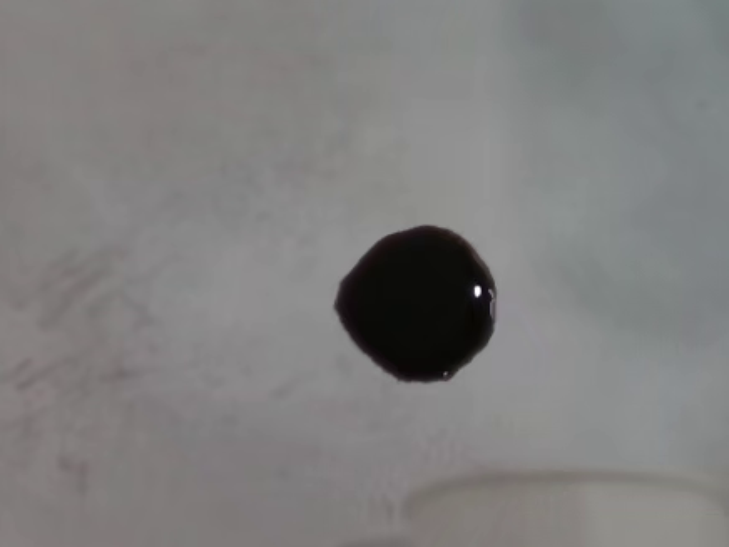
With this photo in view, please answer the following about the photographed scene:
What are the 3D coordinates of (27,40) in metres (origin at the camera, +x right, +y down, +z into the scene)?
(-0.109, -0.076, 0.333)

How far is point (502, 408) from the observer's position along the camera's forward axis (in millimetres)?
265

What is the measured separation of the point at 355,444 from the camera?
260 mm

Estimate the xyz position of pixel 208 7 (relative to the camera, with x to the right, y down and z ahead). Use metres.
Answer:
(-0.052, -0.089, 0.340)

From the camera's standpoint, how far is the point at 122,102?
1.044 feet

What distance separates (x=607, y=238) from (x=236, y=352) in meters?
0.11

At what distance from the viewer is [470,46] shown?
0.33 m

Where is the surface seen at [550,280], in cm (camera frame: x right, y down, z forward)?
(5.2, 0.2, 28.5)

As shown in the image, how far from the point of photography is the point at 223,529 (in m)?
0.25

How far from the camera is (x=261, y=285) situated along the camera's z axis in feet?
0.93

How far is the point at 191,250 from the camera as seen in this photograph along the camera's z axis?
28.9 cm

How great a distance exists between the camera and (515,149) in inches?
12.19

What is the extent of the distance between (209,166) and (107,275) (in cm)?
4.5

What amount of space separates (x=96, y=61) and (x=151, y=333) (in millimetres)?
103

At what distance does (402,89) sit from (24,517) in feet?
0.54

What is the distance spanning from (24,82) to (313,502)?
0.545 ft

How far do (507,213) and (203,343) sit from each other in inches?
3.73

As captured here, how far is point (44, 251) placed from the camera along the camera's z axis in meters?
0.29
